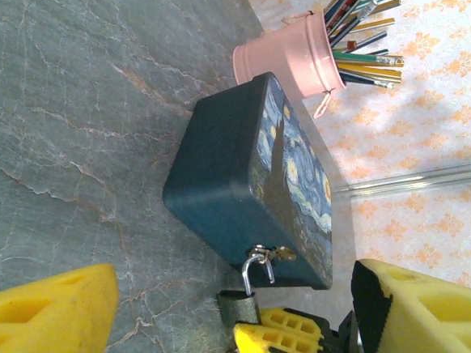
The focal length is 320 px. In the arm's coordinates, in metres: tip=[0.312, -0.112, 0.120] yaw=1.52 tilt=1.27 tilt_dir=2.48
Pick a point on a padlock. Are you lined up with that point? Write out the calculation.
Padlock: pixel (239, 304)
Going straight down, the gripper lands at: (24, 289)
Offset right in the picture: about 0.154 m
Offset up in the picture: about -0.004 m
Picture right, in the arm's axes = (cos(yaw), sin(yaw)) = (cos(1.52), sin(1.52)) = (0.051, 0.999)
Picture up, in the arm's axes = (-sin(yaw), cos(yaw)) = (-0.999, 0.051)
Move = offset right * picture right + offset up * picture up = 0.154 * (0.051, 0.999) + (-0.004) * (-0.999, 0.051) = (0.012, 0.154) m
New position = tip + move = (0.312, -0.112) + (0.012, 0.154) = (0.324, 0.042) m
Length of the move = sqrt(0.012^2 + 0.154^2) = 0.154 m
Lined up (within 0.02 m)? 0.154 >= 0.02, so no
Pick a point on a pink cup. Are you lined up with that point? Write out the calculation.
Pink cup: pixel (292, 57)
Going straight down, the gripper lands at: (24, 289)
Offset right in the picture: about 0.180 m
Offset up in the picture: about 0.244 m
Picture right, in the arm's axes = (cos(yaw), sin(yaw)) = (cos(1.52), sin(1.52)) = (0.051, 0.999)
Picture up, in the arm's axes = (-sin(yaw), cos(yaw)) = (-0.999, 0.051)
Move = offset right * picture right + offset up * picture up = 0.180 * (0.051, 0.999) + 0.244 * (-0.999, 0.051) = (-0.235, 0.192) m
New position = tip + move = (0.312, -0.112) + (-0.235, 0.192) = (0.077, 0.080) m
Length of the move = sqrt((-0.235)^2 + 0.192^2) = 0.303 m
Lined up (within 0.02 m)? 0.303 >= 0.02, so no
